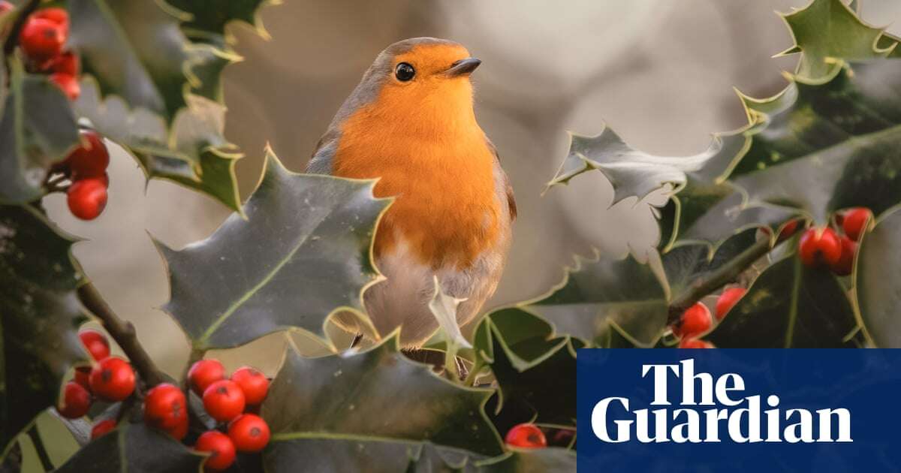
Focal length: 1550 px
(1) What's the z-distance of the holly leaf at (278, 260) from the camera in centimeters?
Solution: The camera is separated from the holly leaf at (278, 260) by 44.6 cm.
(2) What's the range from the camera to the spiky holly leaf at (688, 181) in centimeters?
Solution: Relative to the camera, the spiky holly leaf at (688, 181) sits at a depth of 44.4 cm.
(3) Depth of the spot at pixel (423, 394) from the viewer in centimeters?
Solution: The estimated depth of the spot at pixel (423, 394) from the camera is 42.7 cm.
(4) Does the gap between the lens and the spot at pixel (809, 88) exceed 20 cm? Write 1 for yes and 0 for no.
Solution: 1
